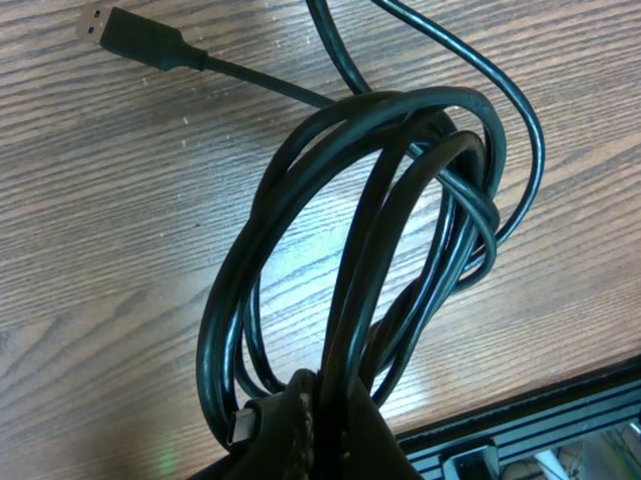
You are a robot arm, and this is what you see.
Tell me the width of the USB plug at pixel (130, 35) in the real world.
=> Close to 1.6cm.
